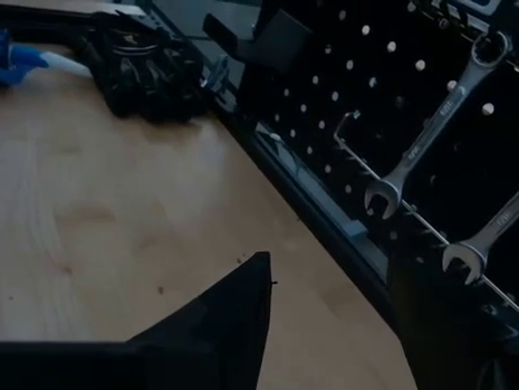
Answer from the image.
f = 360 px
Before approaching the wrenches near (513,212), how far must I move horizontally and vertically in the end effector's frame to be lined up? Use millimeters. It's 127 mm right and 29 mm down in the gripper's frame.
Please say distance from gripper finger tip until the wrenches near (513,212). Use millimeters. About 171 mm from the wrenches near (513,212).
